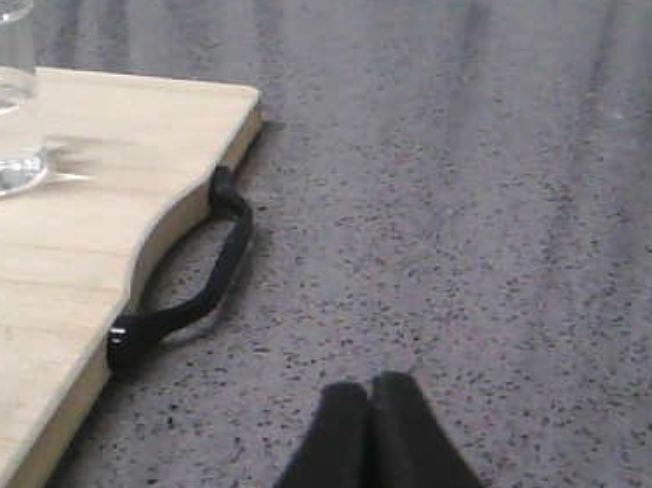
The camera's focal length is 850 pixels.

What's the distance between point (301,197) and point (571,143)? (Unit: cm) That's roughly 14.2 centimetres.
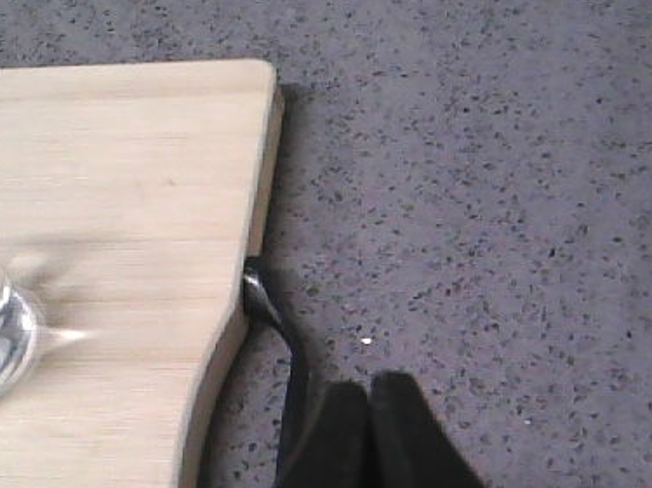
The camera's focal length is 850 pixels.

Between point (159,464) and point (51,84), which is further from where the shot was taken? Point (51,84) lies farther out.
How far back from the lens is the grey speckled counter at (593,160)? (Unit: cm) It's about 27.0 centimetres away.
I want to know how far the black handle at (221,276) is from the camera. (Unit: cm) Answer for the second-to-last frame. Around 26.5 centimetres.
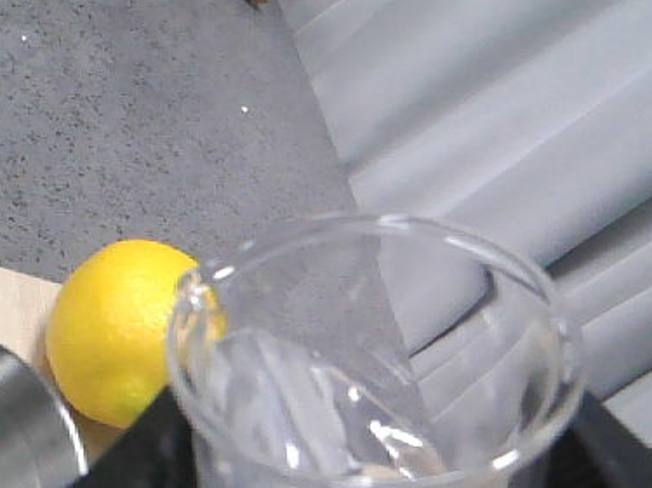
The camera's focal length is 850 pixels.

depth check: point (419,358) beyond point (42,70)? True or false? false
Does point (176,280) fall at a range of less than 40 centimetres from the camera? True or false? true
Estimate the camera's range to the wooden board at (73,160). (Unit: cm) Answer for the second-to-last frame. The wooden board at (73,160) sits about 28.1 centimetres away.
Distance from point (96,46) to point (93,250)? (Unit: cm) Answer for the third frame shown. About 17.6 centimetres, straight-line.
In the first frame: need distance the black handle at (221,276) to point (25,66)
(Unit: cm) I'd say 9.9 centimetres.
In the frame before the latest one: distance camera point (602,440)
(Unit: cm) Somewhere near 21.9 centimetres.
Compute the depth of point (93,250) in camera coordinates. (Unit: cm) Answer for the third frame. That's 43.7 centimetres.
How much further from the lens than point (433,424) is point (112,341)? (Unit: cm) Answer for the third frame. The gap is 17.6 centimetres.
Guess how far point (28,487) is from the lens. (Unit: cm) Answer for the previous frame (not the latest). 22.0 centimetres from the camera.
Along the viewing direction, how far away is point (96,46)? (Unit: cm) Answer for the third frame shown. I'd estimate 55.1 centimetres.
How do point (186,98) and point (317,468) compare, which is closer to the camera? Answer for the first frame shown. Point (317,468) is the nearer one.
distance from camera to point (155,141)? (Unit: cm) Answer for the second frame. Point (155,141) sits about 27.9 centimetres away.
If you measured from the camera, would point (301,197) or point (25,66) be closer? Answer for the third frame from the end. The closer one is point (25,66).
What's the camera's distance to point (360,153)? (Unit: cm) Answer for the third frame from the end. Somewhere near 37.9 centimetres.
